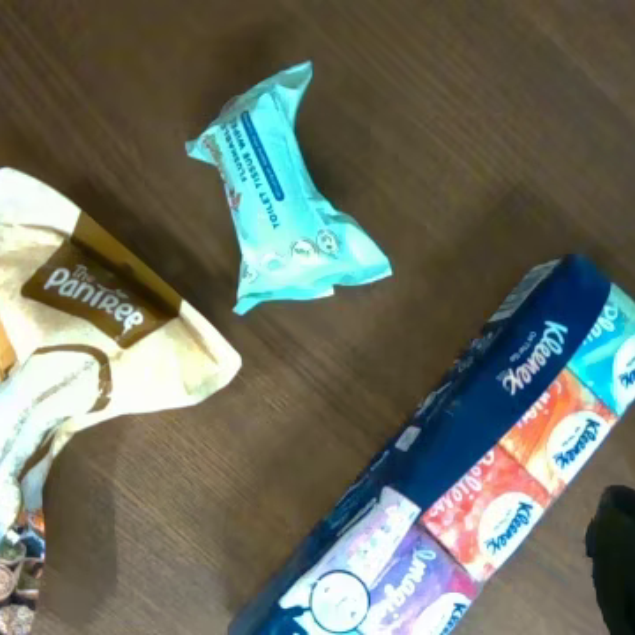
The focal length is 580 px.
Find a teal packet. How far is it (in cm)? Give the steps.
Pixel: (307, 249)
Edge pixels: (238, 97), (316, 298)
Size in pixels = √((316 - 238)² + (298 - 97)²) = 216 px
Actual size ≈ 11.0 cm
Distance = focal length · actual size / size in pixels = 580 · 11.0 / 216 = 29.5 cm
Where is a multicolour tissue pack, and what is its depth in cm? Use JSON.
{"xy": [438, 512], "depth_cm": 26.7}
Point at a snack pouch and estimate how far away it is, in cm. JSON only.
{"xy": [108, 351], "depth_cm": 27.1}
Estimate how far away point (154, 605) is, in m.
0.30
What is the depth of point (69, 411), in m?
0.27
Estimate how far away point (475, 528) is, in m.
0.27
